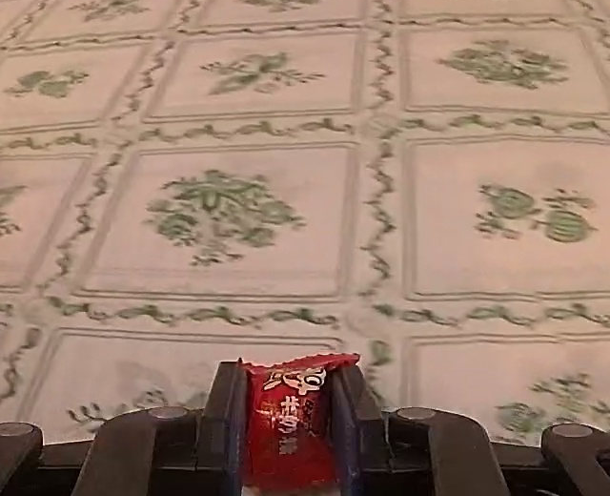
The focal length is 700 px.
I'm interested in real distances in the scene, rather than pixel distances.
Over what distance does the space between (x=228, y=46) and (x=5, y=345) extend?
18.1 cm

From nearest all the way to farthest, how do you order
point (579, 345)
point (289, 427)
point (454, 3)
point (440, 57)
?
point (289, 427), point (579, 345), point (440, 57), point (454, 3)

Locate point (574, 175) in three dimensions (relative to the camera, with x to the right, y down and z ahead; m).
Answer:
(0.092, -0.024, 0.231)

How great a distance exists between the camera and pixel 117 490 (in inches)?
2.93

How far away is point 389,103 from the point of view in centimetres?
27.2

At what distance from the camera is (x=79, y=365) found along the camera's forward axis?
193 mm

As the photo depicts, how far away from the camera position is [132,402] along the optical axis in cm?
18.3

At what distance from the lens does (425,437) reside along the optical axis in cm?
9.6

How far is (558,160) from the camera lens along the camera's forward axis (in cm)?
23.7

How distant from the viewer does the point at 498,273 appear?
204 mm

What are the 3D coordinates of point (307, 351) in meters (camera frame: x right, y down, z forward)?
(0.001, 0.028, 0.190)

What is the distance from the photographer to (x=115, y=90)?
0.301 metres

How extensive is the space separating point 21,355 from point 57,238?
0.167 feet

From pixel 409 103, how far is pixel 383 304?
10.2 cm

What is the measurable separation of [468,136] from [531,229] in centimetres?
5.1

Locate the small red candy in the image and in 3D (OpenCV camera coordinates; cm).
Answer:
(287, 424), at (-0.3, 3.2, 12.9)

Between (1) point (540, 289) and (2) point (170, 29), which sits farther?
(2) point (170, 29)
